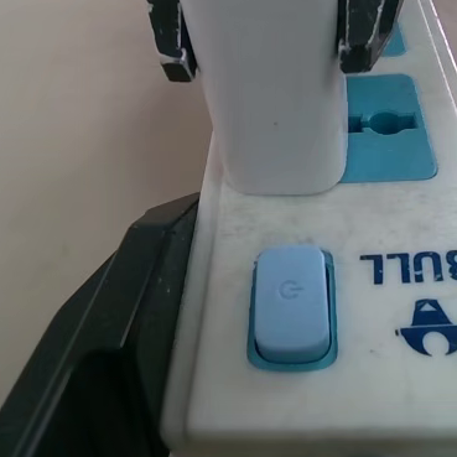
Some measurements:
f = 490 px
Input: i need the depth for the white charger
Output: 0.069 m from the camera.
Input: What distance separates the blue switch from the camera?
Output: Around 0.074 m.
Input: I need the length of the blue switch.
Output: Estimated 0.019 m.
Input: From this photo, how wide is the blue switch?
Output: About 0.011 m.
